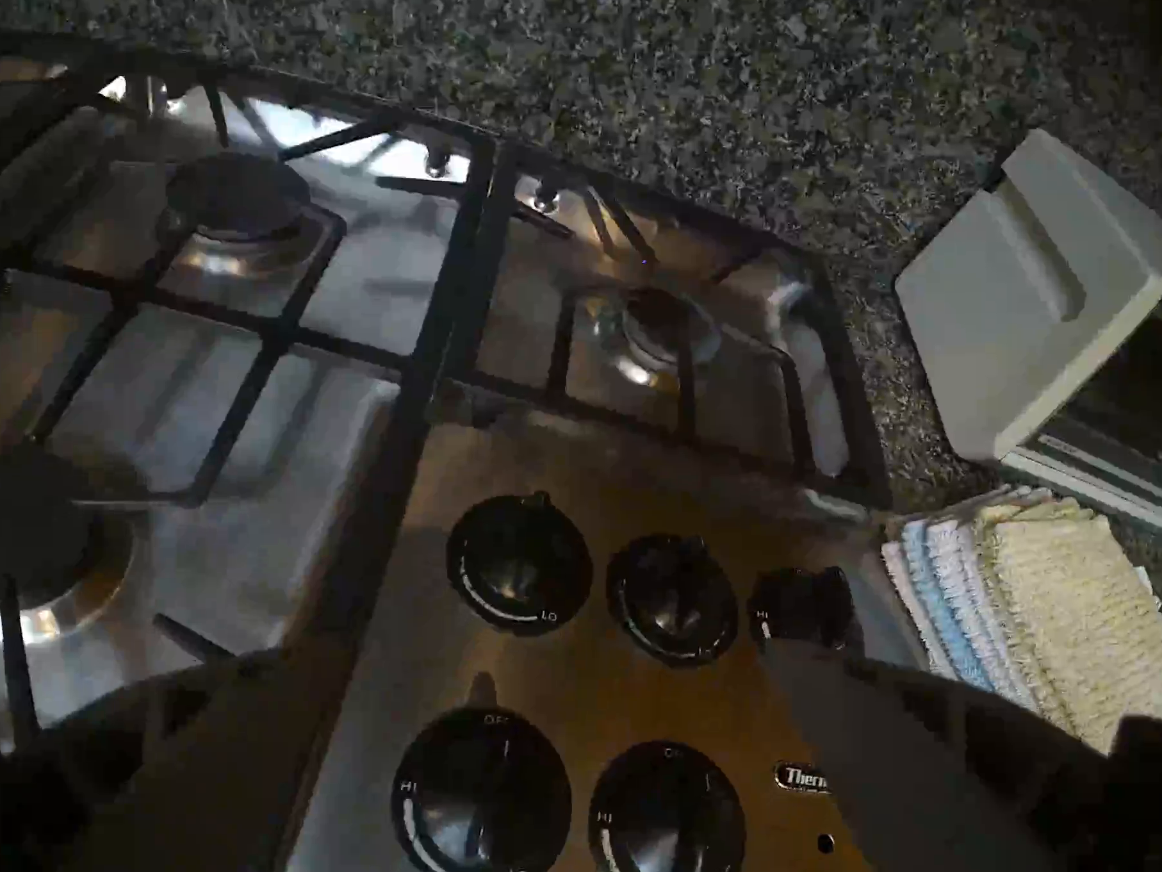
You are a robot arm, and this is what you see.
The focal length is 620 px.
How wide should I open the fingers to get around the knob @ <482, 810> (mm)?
67 millimeters.
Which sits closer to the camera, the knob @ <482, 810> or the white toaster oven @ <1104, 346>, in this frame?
The knob.
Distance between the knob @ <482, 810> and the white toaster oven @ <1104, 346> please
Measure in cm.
43 centimeters.
